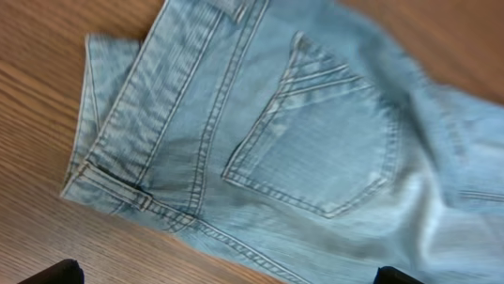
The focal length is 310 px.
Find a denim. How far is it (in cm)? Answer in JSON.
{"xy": [276, 142], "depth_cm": 27.1}
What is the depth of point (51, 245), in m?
0.257
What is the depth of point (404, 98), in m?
0.278
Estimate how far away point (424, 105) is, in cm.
28.1
